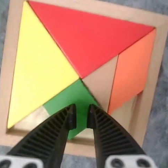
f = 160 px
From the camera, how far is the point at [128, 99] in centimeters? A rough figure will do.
13 cm
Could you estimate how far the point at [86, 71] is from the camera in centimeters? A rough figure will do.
13 cm
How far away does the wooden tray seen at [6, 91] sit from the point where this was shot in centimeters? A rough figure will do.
12 cm
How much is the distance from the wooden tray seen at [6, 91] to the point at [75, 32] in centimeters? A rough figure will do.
7 cm
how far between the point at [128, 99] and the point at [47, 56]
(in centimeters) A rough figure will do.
7 cm
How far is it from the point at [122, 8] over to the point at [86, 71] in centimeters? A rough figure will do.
6 cm
